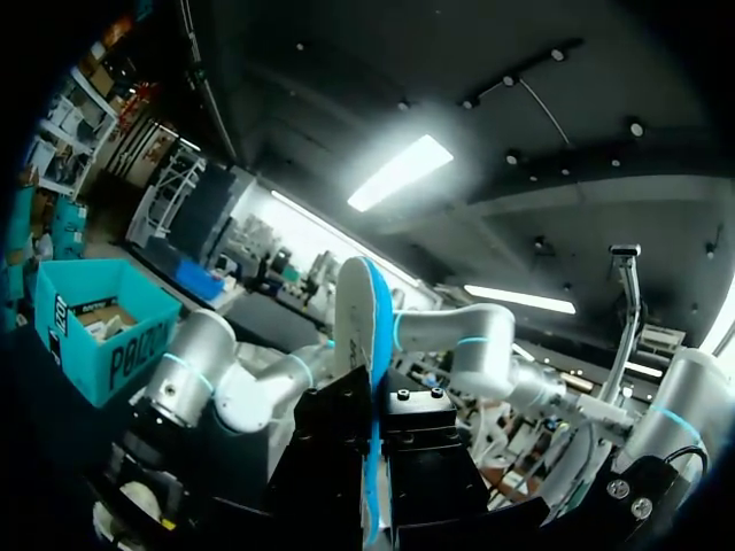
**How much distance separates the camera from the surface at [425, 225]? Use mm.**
The surface at [425, 225] sits about 3904 mm away.

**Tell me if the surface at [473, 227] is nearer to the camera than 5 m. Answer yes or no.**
Yes

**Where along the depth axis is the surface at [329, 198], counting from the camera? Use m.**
The surface at [329, 198] sits about 4.571 m away.

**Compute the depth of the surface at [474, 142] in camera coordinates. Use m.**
It's 2.027 m away.

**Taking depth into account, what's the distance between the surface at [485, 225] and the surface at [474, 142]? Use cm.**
The distance is about 129.7 cm.

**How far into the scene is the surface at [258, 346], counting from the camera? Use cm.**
Estimated at 123.0 cm.

